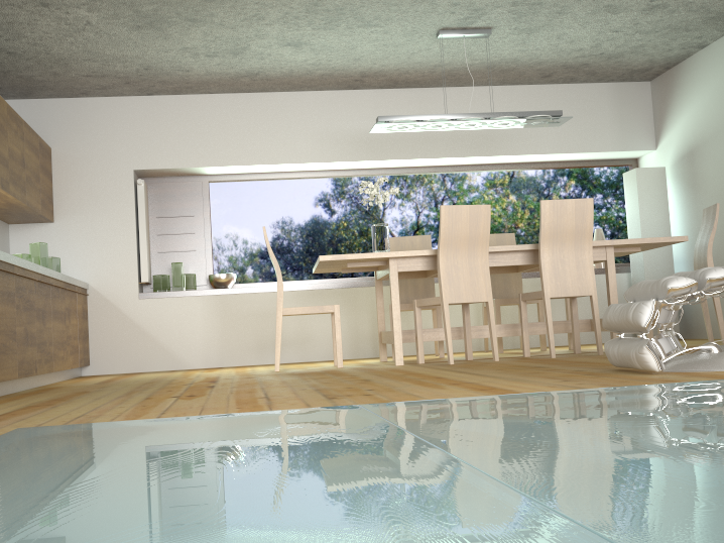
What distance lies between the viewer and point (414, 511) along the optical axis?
121 cm

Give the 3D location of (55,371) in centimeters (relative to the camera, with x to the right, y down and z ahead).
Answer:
(-227, 74, 656)

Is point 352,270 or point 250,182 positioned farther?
point 250,182

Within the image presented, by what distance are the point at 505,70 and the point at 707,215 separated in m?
2.19

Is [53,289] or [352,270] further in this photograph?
[352,270]

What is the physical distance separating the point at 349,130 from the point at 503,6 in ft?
7.36

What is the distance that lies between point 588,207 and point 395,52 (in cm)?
224

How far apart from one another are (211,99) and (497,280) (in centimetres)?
301

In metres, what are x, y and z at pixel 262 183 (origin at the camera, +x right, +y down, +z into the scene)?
(-0.94, -0.84, 8.44)

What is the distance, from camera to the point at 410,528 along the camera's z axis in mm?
1106

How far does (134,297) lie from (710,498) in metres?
7.03

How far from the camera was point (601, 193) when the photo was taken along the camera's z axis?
8.90 m

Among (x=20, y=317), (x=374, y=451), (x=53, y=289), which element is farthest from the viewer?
(x=53, y=289)

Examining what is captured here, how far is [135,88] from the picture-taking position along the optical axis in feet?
25.2

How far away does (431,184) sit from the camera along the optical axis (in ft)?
28.4

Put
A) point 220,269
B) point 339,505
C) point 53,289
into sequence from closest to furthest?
point 339,505
point 53,289
point 220,269

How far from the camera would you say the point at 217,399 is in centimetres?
370

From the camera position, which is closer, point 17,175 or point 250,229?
point 17,175

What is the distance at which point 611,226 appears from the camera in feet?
29.2

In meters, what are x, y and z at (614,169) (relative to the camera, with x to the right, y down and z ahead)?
(2.50, -1.02, 8.95)

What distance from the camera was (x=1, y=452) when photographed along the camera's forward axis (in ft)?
7.14

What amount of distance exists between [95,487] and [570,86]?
25.1 feet

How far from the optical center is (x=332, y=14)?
20.4 ft
